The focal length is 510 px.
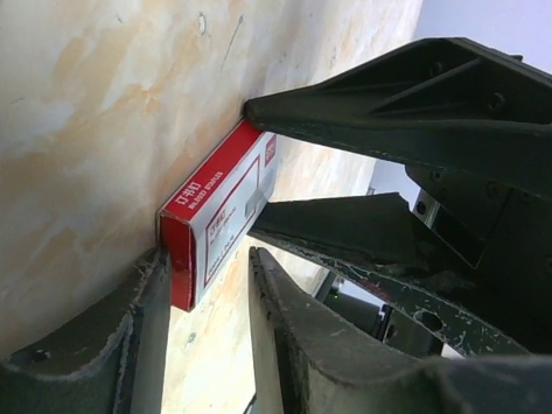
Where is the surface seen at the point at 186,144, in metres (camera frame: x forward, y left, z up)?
(0.142, 0.026, 0.018)

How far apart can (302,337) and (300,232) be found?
112 mm

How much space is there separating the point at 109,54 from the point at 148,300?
5.0cm

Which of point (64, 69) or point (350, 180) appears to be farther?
point (350, 180)

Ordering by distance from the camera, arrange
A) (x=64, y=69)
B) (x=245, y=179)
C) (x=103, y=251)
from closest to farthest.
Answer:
(x=64, y=69) < (x=103, y=251) < (x=245, y=179)

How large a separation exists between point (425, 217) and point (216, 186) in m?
0.114

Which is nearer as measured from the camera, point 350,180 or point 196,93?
point 196,93

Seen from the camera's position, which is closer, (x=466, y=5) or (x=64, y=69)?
(x=64, y=69)

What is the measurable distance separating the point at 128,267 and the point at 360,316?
0.474m

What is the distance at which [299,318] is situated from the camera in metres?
0.093

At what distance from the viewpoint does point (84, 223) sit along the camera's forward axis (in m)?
0.107

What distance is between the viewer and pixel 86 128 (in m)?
0.097

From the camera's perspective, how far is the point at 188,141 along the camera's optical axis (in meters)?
0.143

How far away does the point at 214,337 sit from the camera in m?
0.237

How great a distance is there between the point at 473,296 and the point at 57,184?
0.476ft

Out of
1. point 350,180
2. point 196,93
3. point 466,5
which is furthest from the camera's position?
point 466,5

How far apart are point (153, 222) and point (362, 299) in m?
0.487

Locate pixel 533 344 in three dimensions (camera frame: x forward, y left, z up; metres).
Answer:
(0.171, -0.080, -0.043)

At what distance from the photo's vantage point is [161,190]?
13.7cm

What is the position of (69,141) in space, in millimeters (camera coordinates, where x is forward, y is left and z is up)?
(93, 40, 13)

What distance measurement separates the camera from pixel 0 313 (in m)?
0.089

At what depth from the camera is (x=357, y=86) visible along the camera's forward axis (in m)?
0.187

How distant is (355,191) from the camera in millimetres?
624
